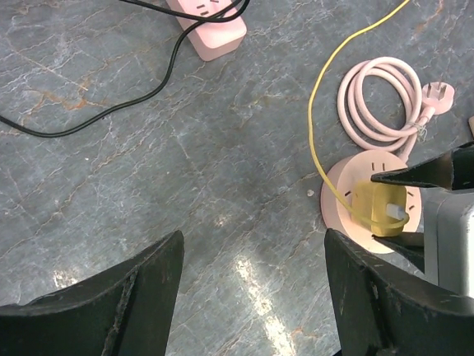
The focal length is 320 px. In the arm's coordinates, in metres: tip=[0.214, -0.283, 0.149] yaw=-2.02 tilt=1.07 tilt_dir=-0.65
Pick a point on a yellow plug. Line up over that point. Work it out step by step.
Yellow plug: pixel (381, 202)
Spot straight below the gripper: (203, 244)
Error right in the image ≈ 0.121 m
Error up in the image ≈ 0.030 m
Image right, in the arm's axes = (cos(yaw), sin(yaw)) = (cos(-2.02), sin(-2.02)) = (-0.434, -0.901)
Image up, in the arm's axes = (-sin(yaw), cos(yaw)) = (0.901, -0.434)
Move = error right × image right + error up × image up = 0.121 × (-0.434, -0.901) + 0.030 × (0.901, -0.434) = (-0.025, -0.122) m
Goal = tip + move = (0.214, -0.283) + (-0.025, -0.122) = (0.189, -0.405) m
Length of the move = √((-0.025)² + (-0.122)²) = 0.125 m
Lined up to begin with (within 0.02 m)? 0.125 ≥ 0.02, so no
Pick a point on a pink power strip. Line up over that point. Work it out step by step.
Pink power strip: pixel (213, 40)
Spot straight below the gripper: (203, 244)
Error right in the image ≈ -0.001 m
Error up in the image ≈ 0.170 m
Image right, in the arm's axes = (cos(yaw), sin(yaw)) = (cos(-2.02), sin(-2.02)) = (-0.434, -0.901)
Image up, in the arm's axes = (-sin(yaw), cos(yaw)) = (0.901, -0.434)
Move = error right × image right + error up × image up = -0.001 × (-0.434, -0.901) + 0.170 × (0.901, -0.434) = (0.154, -0.073) m
Goal = tip + move = (0.214, -0.283) + (0.154, -0.073) = (0.368, -0.356) m
Length of the move = √(0.154² + (-0.073)²) = 0.170 m
Lined up to begin with (within 0.02 m)? 0.170 ≥ 0.02, so no
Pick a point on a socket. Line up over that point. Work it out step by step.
Socket: pixel (357, 168)
Spot straight below the gripper: (203, 244)
Error right in the image ≈ 0.138 m
Error up in the image ≈ 0.070 m
Image right, in the arm's axes = (cos(yaw), sin(yaw)) = (cos(-2.02), sin(-2.02)) = (-0.434, -0.901)
Image up, in the arm's axes = (-sin(yaw), cos(yaw)) = (0.901, -0.434)
Move = error right × image right + error up × image up = 0.138 × (-0.434, -0.901) + 0.070 × (0.901, -0.434) = (0.003, -0.155) m
Goal = tip + move = (0.214, -0.283) + (0.003, -0.155) = (0.217, -0.438) m
Length of the move = √(0.003² + (-0.155)²) = 0.155 m
Lined up to begin with (within 0.02 m)? 0.155 ≥ 0.02, so no
